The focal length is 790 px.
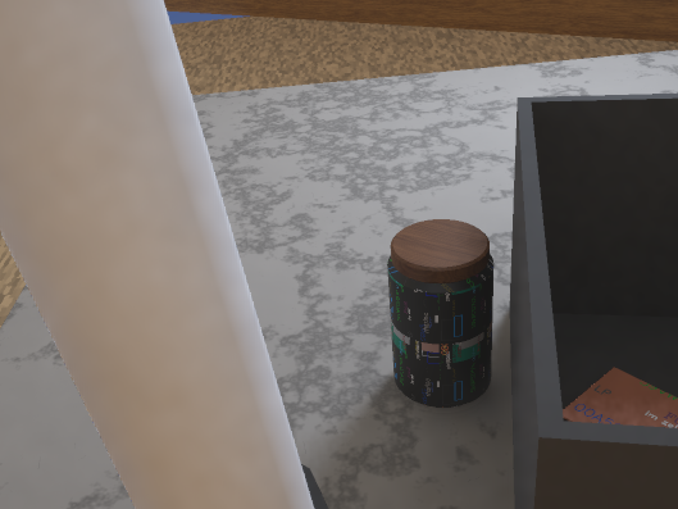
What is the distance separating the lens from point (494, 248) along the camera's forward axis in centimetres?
88.9

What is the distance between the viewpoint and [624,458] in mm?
342

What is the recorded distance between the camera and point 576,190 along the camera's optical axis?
0.702 m

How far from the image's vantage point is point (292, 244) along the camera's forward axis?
3.060 ft

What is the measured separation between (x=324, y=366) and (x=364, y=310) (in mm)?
92

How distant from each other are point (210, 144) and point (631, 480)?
3.151 feet

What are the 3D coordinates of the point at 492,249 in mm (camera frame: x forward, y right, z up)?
(887, 171, 6)

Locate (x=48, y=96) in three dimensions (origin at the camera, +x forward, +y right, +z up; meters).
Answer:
(0.230, -0.086, 0.047)

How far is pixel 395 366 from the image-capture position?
687 mm

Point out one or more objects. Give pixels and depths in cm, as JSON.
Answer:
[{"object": "jar", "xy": [441, 312], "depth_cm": 61.8}]

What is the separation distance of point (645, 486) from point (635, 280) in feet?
1.386

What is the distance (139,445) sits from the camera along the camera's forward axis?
0.311m

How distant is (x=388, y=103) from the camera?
1290 millimetres

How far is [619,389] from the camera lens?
0.639 meters

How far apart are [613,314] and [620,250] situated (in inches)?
2.83
